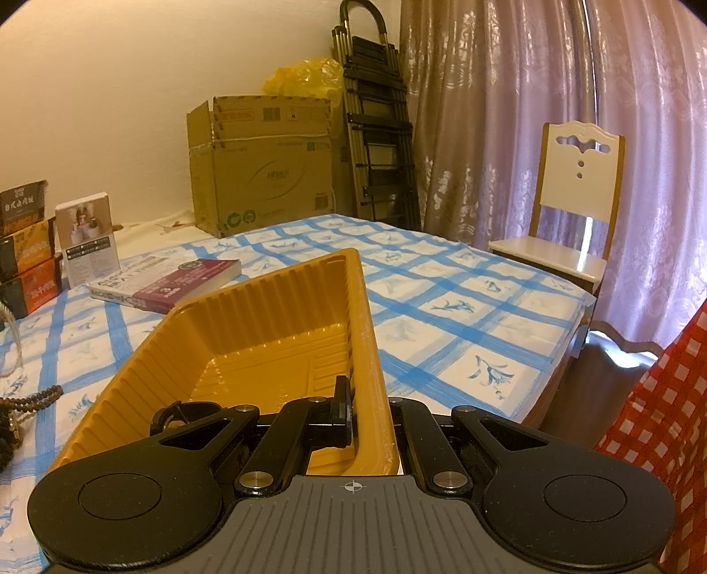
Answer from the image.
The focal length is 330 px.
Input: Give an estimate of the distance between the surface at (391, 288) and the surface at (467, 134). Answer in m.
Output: 1.328 metres
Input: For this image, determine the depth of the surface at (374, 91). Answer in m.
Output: 1.466 metres
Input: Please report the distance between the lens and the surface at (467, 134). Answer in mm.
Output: 1414 millimetres
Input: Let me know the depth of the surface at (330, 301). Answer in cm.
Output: 28.8 centimetres
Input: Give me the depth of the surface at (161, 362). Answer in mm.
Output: 234 millimetres
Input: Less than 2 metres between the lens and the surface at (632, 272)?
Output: Yes
